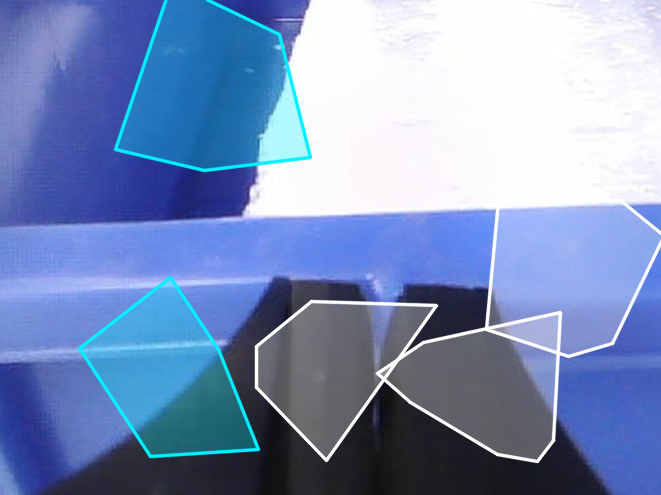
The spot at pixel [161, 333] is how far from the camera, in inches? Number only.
4.7
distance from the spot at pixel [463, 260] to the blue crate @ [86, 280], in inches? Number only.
2.0
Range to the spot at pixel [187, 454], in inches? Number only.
3.1
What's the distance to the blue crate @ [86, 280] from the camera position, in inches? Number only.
4.6
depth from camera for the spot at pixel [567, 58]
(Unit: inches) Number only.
14.8
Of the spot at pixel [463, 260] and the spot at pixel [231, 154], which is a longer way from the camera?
spot at pixel [231, 154]
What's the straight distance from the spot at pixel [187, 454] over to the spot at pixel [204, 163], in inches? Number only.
13.9
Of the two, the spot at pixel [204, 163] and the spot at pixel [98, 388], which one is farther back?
spot at pixel [204, 163]
